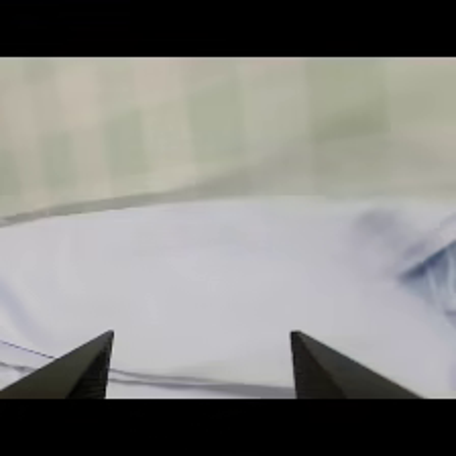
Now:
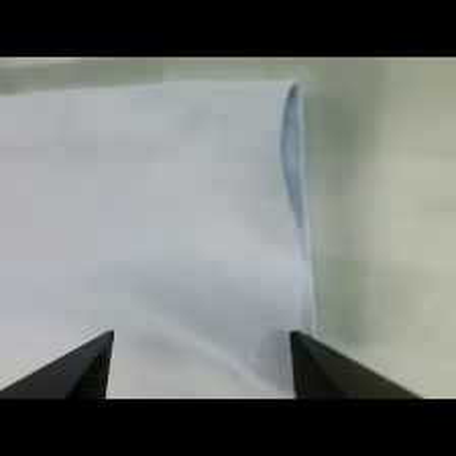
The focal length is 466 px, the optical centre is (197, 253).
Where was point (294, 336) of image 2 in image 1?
on the gripper
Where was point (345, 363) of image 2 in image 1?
on the gripper
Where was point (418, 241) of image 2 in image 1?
out of view
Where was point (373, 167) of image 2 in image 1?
out of view
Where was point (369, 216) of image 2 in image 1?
out of view
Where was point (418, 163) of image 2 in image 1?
out of view
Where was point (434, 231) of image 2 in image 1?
out of view
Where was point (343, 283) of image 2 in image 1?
out of view
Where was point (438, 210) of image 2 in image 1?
out of view
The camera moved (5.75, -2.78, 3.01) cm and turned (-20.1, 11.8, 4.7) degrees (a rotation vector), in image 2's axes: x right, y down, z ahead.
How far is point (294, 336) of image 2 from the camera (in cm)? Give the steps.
Same point in image 1: it moves with the camera, so can't triangulate
Estimated depth ≈ 19.1 cm
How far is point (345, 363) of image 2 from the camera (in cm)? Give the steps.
Same point in image 1: it moves with the camera, so can't triangulate
Estimated depth ≈ 15.8 cm
